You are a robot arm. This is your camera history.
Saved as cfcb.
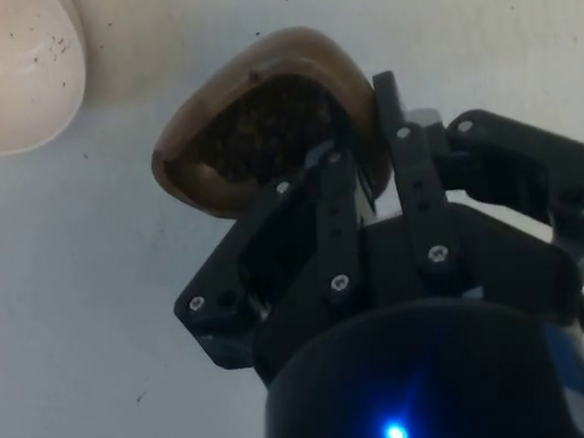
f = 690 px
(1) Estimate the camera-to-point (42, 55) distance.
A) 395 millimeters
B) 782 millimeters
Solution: A) 395 millimeters
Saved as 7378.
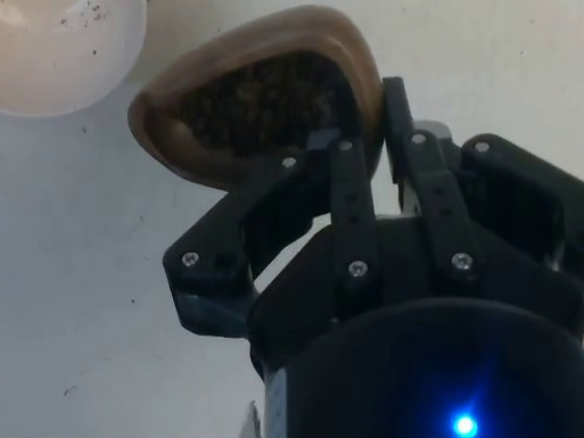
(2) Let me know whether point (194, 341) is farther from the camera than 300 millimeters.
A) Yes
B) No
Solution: A) Yes
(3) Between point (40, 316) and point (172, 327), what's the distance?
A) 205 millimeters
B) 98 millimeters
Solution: B) 98 millimeters
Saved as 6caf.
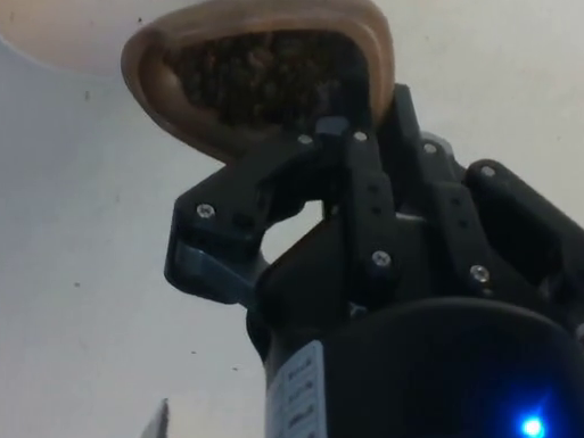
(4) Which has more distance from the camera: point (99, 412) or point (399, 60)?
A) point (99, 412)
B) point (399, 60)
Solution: A) point (99, 412)
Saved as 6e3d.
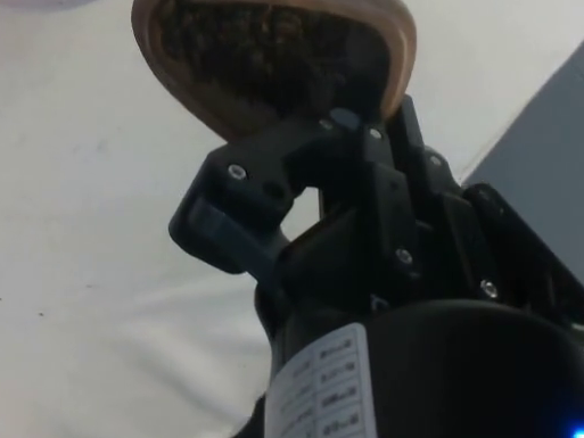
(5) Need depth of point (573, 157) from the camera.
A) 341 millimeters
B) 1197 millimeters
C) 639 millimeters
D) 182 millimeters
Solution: B) 1197 millimeters
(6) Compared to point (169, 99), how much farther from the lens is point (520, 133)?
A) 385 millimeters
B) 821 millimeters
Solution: B) 821 millimeters
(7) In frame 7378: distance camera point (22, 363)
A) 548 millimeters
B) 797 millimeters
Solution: A) 548 millimeters
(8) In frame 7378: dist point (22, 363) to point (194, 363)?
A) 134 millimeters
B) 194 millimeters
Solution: A) 134 millimeters
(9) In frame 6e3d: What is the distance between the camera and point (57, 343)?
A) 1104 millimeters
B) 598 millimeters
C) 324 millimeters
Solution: B) 598 millimeters
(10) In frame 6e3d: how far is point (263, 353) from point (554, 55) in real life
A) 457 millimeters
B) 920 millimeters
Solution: A) 457 millimeters
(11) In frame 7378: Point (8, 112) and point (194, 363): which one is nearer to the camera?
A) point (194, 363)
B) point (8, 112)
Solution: B) point (8, 112)
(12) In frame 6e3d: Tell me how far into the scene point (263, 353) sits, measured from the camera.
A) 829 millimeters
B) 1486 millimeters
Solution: A) 829 millimeters
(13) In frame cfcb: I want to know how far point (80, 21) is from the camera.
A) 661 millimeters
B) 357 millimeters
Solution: B) 357 millimeters
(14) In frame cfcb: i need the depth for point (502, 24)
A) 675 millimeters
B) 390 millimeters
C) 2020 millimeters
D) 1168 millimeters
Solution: B) 390 millimeters
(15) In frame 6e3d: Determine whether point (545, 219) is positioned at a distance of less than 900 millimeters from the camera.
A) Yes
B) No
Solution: B) No
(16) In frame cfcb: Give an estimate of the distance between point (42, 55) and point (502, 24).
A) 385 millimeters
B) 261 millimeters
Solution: B) 261 millimeters
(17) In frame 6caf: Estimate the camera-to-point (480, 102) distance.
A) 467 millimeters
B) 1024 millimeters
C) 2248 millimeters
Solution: A) 467 millimeters
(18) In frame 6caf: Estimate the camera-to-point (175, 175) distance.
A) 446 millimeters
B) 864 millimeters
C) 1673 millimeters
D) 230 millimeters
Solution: A) 446 millimeters
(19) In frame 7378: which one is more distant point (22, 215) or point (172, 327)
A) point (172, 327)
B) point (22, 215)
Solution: A) point (172, 327)
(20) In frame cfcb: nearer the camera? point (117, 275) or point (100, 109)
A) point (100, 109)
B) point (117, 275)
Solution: A) point (100, 109)
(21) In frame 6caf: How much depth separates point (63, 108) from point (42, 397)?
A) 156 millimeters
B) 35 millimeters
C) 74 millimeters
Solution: A) 156 millimeters
